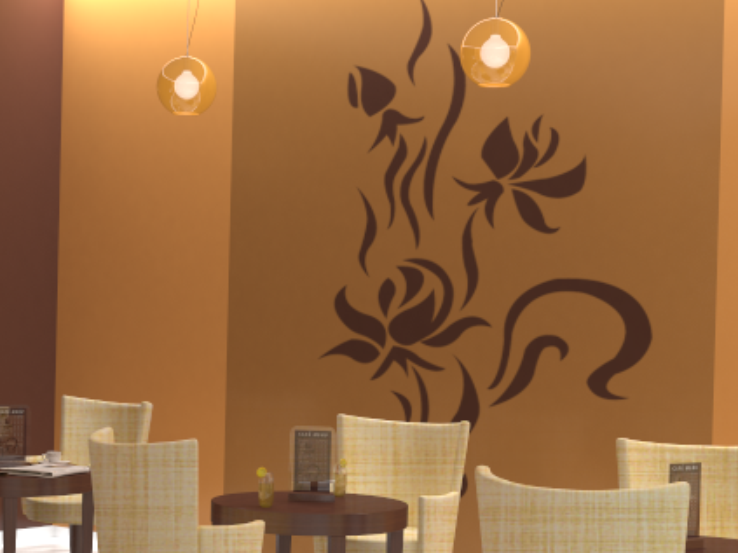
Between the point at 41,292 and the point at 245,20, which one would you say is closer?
the point at 245,20

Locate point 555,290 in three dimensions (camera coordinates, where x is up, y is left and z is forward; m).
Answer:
(-0.07, -0.94, 7.90)

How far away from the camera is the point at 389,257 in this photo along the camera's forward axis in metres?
8.53

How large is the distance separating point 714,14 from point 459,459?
2436 millimetres

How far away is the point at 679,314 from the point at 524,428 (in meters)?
1.03

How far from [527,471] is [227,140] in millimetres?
2802

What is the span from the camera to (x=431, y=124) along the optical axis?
27.6ft

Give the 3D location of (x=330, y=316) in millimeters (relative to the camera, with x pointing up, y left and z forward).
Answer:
(-228, 219, 8760)

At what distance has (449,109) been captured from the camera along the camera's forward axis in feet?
27.4

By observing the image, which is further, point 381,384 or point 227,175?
point 227,175

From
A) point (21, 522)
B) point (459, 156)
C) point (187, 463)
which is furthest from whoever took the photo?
point (21, 522)

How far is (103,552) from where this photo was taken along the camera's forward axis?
607cm

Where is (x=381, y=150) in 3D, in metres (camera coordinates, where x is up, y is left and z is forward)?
(0.69, -0.07, 8.60)

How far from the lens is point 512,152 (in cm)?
809

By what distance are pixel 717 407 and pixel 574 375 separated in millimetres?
775

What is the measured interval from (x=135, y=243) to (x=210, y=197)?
686 mm

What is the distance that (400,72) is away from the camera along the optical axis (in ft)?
28.0

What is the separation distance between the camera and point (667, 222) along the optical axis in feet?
24.8

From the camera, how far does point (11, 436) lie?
7.96 m

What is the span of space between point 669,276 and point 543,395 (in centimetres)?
91

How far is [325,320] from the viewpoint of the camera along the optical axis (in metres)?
8.78

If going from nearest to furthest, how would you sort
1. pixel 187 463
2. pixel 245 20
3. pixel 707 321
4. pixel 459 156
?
1. pixel 187 463
2. pixel 707 321
3. pixel 459 156
4. pixel 245 20

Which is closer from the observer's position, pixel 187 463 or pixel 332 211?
pixel 187 463
